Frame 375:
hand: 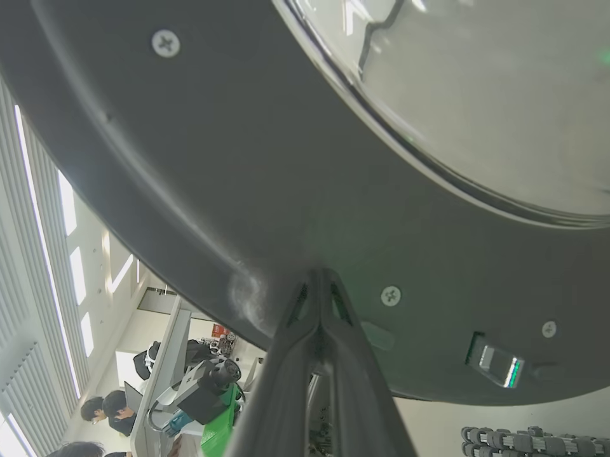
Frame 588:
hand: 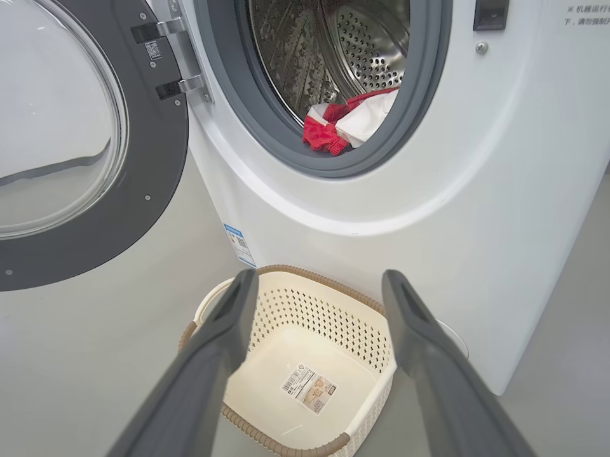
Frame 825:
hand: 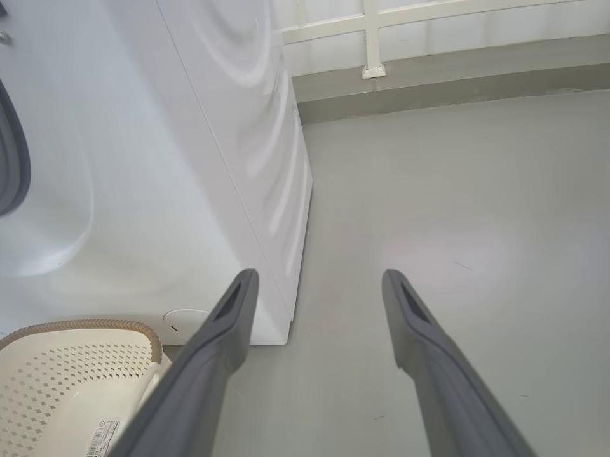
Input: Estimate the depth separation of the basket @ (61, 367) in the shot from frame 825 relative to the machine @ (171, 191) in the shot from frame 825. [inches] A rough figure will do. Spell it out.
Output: Eight inches
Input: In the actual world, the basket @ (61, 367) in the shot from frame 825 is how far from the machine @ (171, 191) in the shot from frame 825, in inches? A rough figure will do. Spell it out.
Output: Sixteen inches
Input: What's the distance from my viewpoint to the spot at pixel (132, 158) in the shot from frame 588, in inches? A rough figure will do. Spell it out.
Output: Eighteen inches
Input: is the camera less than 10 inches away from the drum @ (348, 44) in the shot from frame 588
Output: No
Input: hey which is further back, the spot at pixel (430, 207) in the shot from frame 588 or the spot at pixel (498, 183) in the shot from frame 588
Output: The spot at pixel (430, 207) in the shot from frame 588
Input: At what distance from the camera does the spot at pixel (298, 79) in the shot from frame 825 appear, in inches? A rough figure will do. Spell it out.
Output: Forty inches
